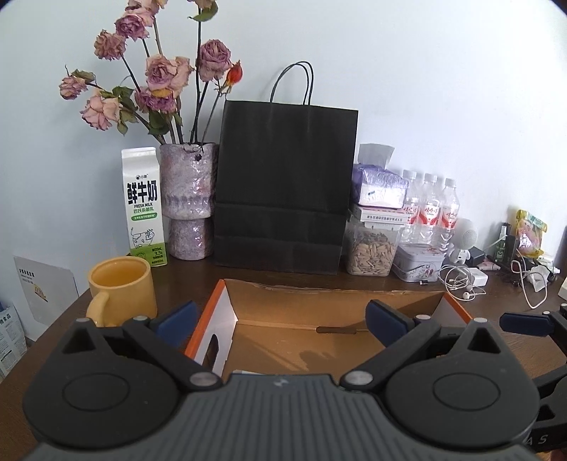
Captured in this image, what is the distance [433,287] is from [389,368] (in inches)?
20.61

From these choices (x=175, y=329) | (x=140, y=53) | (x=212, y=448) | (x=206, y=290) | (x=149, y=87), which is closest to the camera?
(x=212, y=448)

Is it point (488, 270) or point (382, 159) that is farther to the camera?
point (488, 270)

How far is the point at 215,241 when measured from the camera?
0.513 metres

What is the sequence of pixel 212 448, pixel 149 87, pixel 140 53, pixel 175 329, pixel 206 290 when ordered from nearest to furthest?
pixel 212 448, pixel 175 329, pixel 149 87, pixel 206 290, pixel 140 53

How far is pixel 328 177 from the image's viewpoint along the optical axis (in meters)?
0.468

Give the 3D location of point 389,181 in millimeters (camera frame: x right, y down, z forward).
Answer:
(197, -100, 449)

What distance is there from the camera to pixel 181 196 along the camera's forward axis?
0.468m

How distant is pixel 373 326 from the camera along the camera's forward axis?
12.4cm

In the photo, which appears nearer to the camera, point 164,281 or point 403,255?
point 164,281

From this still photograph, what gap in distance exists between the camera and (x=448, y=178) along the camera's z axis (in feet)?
1.789

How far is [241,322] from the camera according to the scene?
0.352 m

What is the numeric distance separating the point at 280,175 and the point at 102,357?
1.464 ft

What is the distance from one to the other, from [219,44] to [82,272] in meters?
0.768

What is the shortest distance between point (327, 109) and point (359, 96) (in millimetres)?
150

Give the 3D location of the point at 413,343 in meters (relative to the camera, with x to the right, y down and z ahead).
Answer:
(0.043, 0.035, 0.074)

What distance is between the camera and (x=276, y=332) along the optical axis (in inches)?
13.52

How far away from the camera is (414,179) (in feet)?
1.798

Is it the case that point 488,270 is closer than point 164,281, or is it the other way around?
point 164,281

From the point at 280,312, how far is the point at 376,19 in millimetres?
668

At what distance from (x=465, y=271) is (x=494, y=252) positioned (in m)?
0.227

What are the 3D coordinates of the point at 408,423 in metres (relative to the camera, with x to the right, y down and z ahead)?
(0.026, 0.038, 0.040)

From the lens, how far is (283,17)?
452 mm
